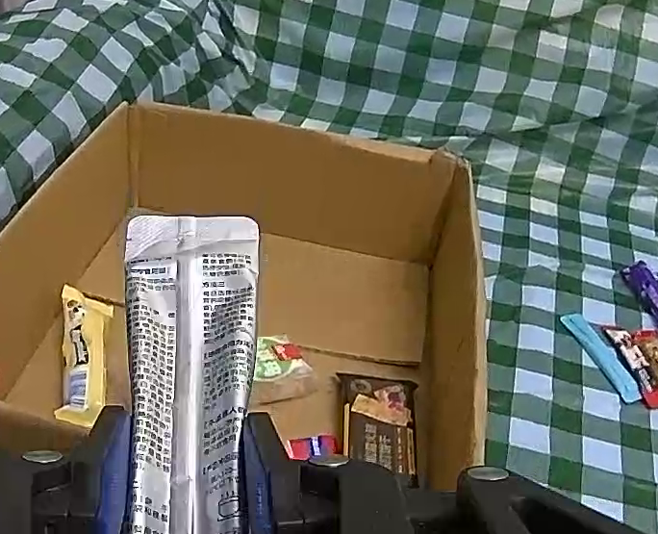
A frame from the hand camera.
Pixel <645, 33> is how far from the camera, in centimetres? Roughly 74 cm
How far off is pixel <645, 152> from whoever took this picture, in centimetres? Roughly 78 cm
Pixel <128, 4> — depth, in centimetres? Roughly 70 cm
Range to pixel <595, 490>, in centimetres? Roughly 46 cm
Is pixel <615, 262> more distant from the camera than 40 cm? Yep
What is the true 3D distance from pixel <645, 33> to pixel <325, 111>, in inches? Roughly 16 in
